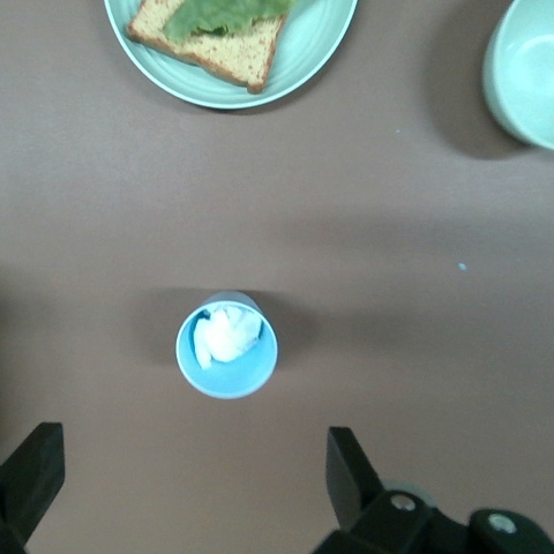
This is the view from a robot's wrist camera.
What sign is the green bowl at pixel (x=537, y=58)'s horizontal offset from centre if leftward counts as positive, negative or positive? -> negative
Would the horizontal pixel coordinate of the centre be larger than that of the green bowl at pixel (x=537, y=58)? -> no
